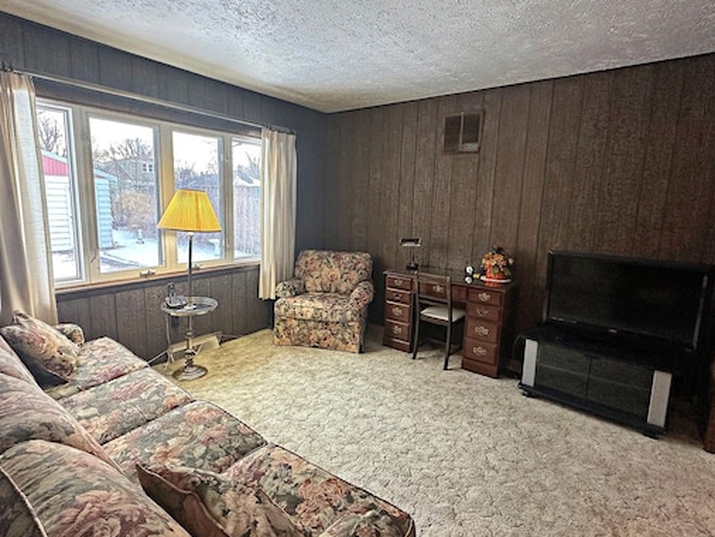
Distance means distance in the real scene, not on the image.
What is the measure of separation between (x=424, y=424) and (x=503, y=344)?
1.37 m

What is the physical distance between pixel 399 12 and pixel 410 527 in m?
2.43

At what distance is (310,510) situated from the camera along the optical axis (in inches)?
51.5

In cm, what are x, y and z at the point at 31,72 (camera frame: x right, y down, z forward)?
(-206, -124, 235)

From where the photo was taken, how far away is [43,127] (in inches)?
101

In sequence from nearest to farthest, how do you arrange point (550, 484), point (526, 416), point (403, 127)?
point (550, 484) → point (526, 416) → point (403, 127)

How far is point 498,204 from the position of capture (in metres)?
3.64

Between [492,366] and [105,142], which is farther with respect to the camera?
[492,366]

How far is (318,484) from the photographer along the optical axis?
4.63 ft

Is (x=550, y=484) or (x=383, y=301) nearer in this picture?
(x=550, y=484)

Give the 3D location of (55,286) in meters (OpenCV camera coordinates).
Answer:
(-2.15, 0.12, 2.69)

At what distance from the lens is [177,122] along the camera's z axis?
3231 millimetres

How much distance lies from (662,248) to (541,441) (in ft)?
5.69

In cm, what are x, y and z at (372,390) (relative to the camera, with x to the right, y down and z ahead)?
(11, 95, 306)

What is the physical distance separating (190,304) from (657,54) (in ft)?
12.6

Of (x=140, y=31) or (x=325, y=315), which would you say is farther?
(x=325, y=315)

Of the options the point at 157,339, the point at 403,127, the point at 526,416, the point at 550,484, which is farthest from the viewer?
the point at 403,127

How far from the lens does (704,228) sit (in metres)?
2.84

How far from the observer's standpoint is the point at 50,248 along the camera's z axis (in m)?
2.51

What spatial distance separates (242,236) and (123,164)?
52.4 inches

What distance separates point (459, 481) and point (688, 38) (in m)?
2.97

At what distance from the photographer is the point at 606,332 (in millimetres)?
2932

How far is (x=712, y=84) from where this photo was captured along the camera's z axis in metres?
2.69
